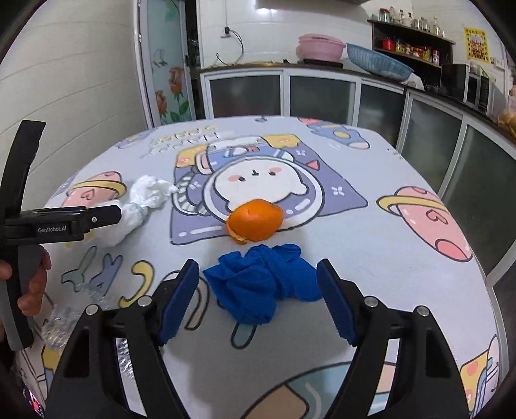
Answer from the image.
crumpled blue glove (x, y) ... (261,284)
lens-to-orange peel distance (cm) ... 19
